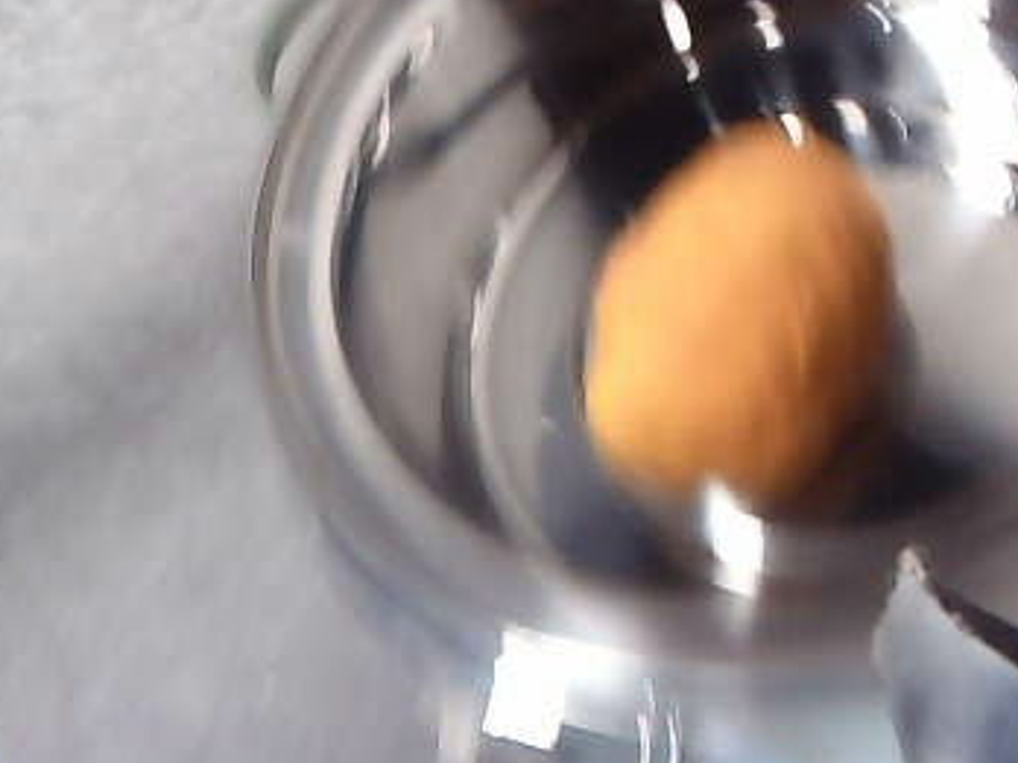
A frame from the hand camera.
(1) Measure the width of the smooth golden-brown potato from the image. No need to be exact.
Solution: 67 mm
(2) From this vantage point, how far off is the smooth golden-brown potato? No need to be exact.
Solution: 285 mm
